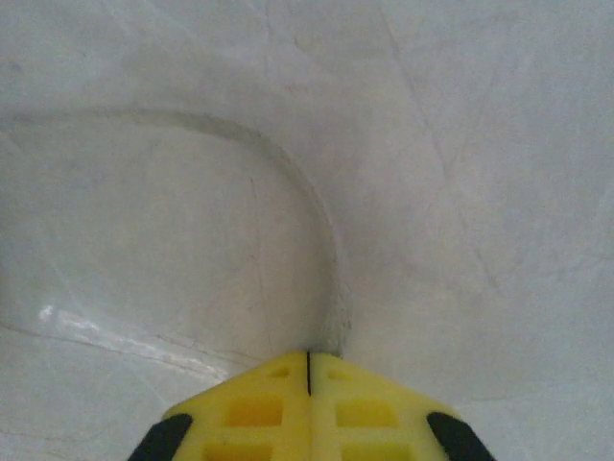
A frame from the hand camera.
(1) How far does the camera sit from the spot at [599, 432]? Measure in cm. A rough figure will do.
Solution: Maybe 10 centimetres.
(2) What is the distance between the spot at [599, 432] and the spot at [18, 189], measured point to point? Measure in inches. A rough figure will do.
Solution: About 6 inches, straight-line.
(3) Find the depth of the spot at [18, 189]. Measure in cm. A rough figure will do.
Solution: Its depth is about 8 centimetres.
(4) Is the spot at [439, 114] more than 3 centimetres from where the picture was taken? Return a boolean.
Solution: True
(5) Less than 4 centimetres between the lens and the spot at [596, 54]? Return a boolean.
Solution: False
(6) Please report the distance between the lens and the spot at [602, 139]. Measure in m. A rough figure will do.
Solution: I'd estimate 0.08 metres.
